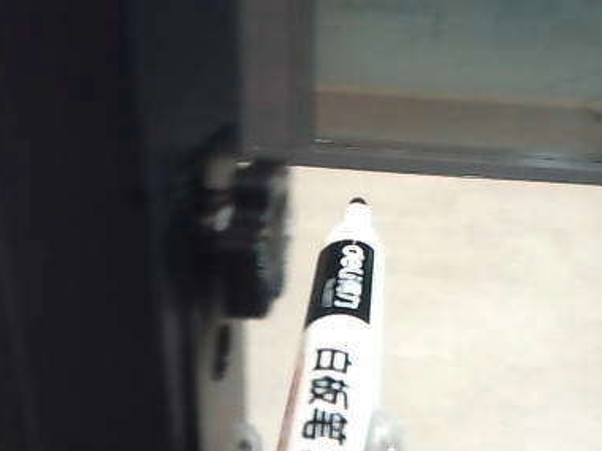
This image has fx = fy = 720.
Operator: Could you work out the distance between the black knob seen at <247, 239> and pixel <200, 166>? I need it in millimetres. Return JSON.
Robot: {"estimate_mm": 12}
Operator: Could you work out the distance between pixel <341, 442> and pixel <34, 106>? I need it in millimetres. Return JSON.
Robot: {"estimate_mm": 56}
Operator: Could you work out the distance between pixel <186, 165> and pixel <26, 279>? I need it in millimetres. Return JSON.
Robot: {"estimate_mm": 25}
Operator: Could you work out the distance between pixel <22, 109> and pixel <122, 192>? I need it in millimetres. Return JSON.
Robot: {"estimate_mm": 15}
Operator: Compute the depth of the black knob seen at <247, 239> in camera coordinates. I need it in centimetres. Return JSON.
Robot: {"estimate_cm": 10.3}
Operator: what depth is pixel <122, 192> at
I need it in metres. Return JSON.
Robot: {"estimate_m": 0.091}
